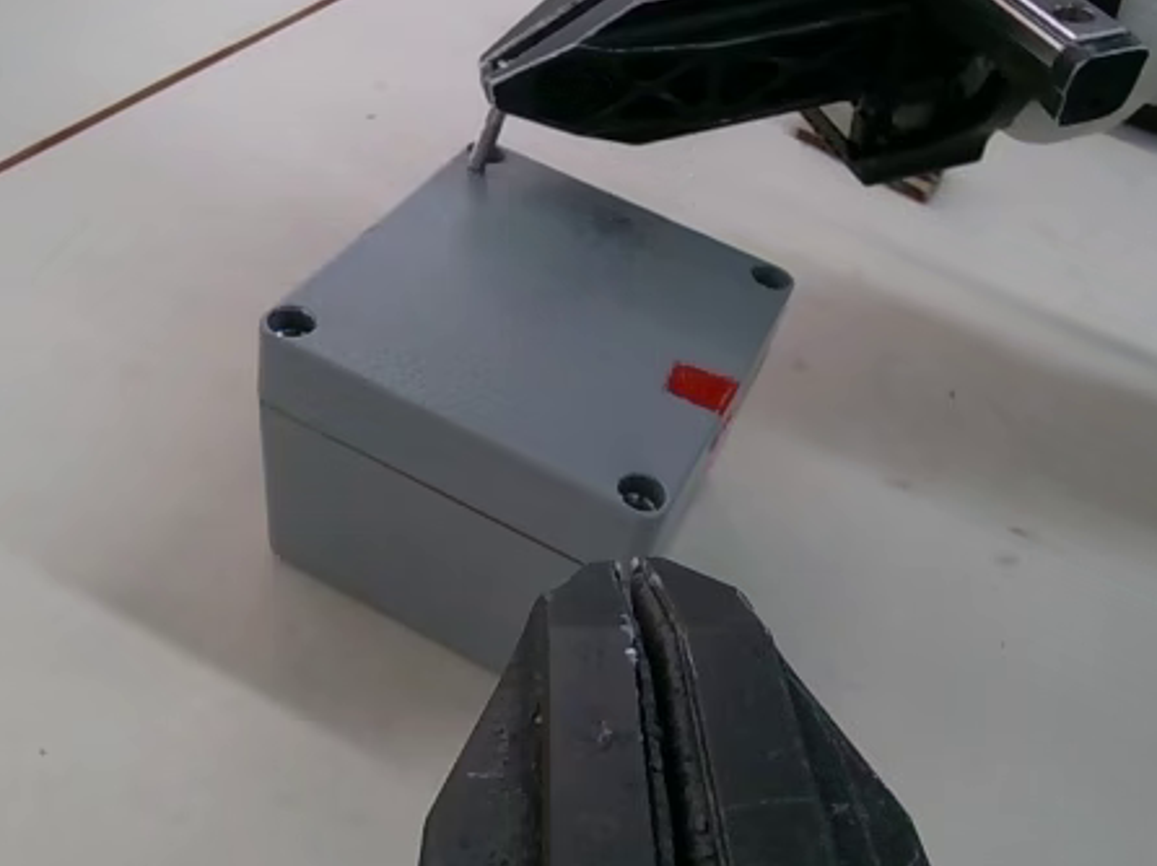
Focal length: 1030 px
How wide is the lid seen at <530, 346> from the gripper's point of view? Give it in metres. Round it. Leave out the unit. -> 0.07
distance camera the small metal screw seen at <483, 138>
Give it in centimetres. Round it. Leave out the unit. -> 20
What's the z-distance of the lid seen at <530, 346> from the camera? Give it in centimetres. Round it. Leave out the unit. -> 17
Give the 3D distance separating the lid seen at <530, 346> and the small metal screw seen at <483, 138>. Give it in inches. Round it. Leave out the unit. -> 2
